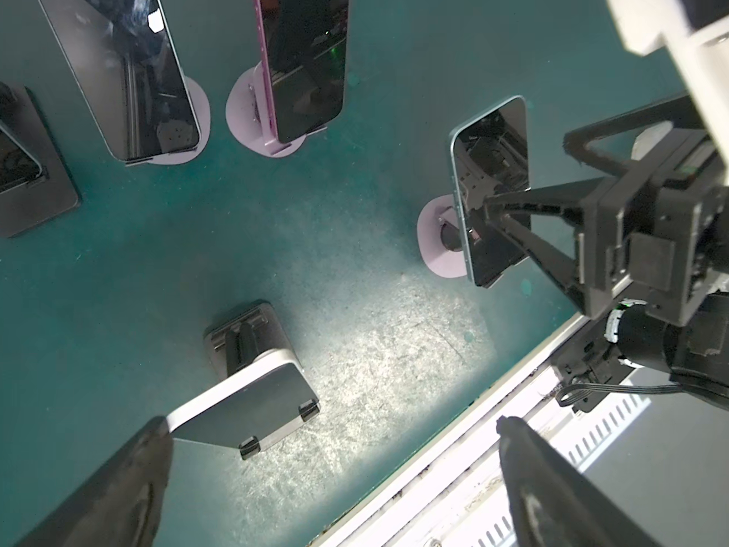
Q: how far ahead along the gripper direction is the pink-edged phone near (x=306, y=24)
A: 227 mm
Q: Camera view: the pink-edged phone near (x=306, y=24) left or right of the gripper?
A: left
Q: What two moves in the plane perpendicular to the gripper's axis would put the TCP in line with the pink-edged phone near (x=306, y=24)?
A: left by 15 mm; up by 90 mm
